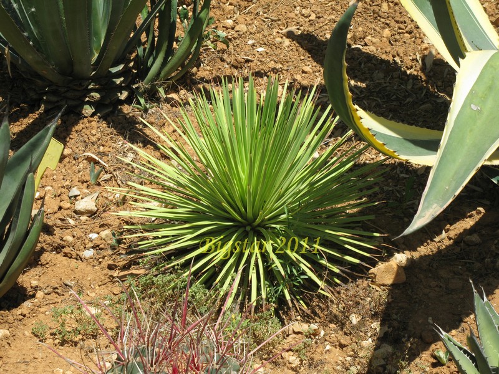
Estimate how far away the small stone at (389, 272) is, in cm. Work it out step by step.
Opposite edges: (368, 275), (405, 275)
Real size ≈ 18.2 cm
Size in the image = 405 − 368 = 37 px
Focal length ≈ 530 px
Depth = focal length × real size / size in the image = 530 × 18.2 / 37 = 260.7 cm
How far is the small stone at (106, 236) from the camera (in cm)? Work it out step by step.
Opposite edges: (107, 229), (107, 243)
Real size ≈ 7.6 cm
Size in the image = 243 − 229 = 14 px
Depth = focal length × real size / size in the image = 530 × 7.6 / 14 = 287.7 cm
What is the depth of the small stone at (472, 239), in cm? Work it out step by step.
Opposite edges: (463, 240), (481, 240)
Real size ≈ 9.2 cm
Size in the image = 481 − 463 = 18 px
Depth = focal length × real size / size in the image = 530 × 9.2 / 18 = 270.9 cm
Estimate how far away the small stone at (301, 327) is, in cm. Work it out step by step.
Opposite edges: (292, 327), (308, 327)
Real size ≈ 7.8 cm
Size in the image = 308 − 292 = 16 px
Depth = focal length × real size / size in the image = 530 × 7.8 / 16 = 258.4 cm
